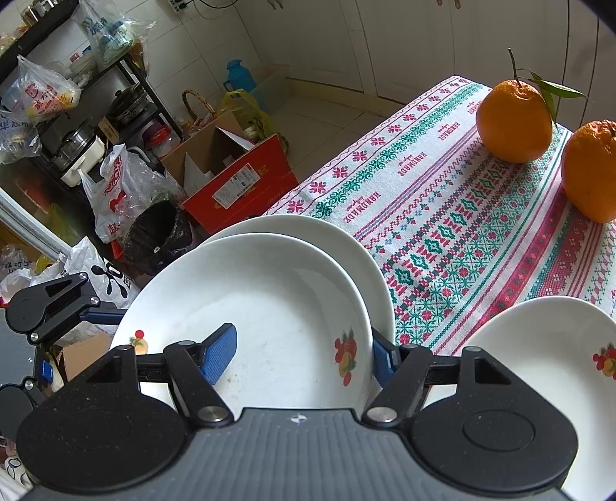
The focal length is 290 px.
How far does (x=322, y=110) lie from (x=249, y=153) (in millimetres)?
833

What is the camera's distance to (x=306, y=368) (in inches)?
5.86

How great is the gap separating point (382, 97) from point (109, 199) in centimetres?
120.4

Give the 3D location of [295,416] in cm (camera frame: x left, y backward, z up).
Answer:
(0.1, -5.7, -3.3)

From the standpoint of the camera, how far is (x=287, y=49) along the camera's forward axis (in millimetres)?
1177

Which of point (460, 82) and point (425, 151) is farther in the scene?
point (460, 82)

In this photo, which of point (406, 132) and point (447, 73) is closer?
point (406, 132)

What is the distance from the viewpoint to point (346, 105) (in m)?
1.250

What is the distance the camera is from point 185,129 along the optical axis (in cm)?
108.3

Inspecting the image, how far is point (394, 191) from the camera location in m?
0.232

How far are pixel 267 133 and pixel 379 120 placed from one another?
508 millimetres

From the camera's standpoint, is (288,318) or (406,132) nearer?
(288,318)

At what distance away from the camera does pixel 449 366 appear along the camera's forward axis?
8.1cm

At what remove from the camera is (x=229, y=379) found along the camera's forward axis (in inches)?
6.14

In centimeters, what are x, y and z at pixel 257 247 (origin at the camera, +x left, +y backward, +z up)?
(2.5, -16.9, 1.0)

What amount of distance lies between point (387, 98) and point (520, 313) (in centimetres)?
118.5

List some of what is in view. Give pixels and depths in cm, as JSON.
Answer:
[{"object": "black bin", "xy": [158, 234], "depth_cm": 91.5}, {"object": "red box", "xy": [238, 185], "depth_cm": 72.3}]

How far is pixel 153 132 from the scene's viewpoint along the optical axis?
115.9 cm
